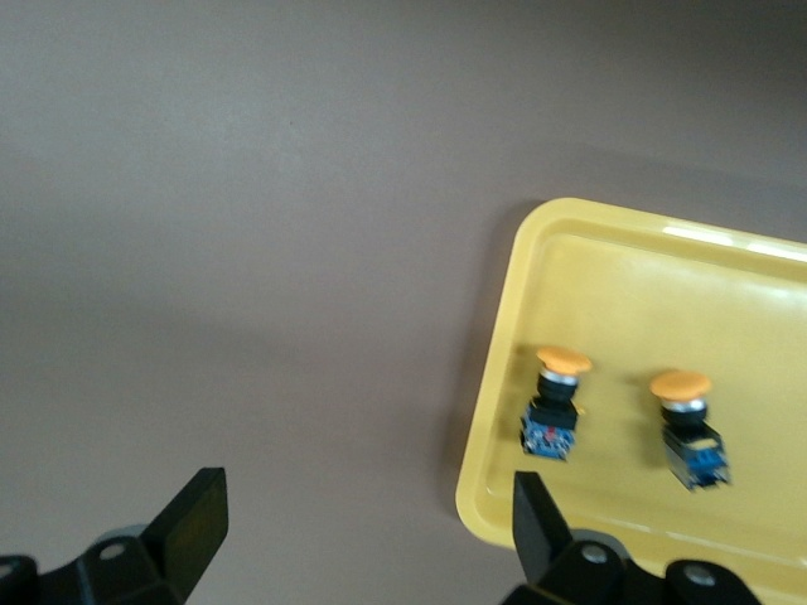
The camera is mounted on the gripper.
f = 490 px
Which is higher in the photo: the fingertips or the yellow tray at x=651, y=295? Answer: The yellow tray at x=651, y=295
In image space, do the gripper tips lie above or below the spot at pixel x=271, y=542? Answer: Above
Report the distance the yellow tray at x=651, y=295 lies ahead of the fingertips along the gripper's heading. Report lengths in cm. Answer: About 20.5 cm
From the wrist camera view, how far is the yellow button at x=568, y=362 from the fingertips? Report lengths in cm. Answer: About 22.8 cm
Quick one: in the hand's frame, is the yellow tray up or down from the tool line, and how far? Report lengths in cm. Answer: 4.3 cm up
